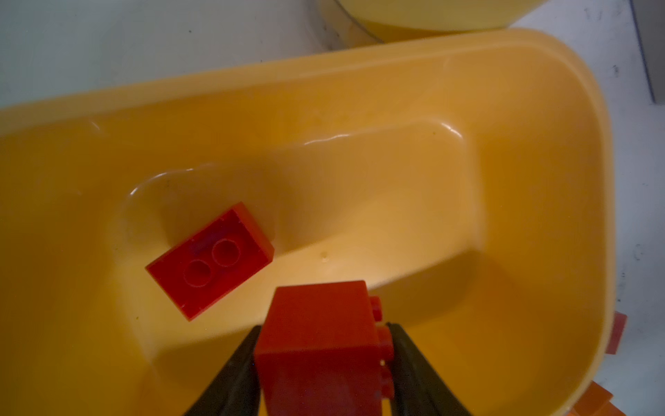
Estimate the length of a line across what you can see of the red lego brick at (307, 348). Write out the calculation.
True size ~ 4.4 cm
Endpoints: (255, 348), (393, 348)
Apparent size = 393 - 255 = 138 px
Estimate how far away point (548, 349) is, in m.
0.122
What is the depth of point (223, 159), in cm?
12.3
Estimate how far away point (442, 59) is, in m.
0.080
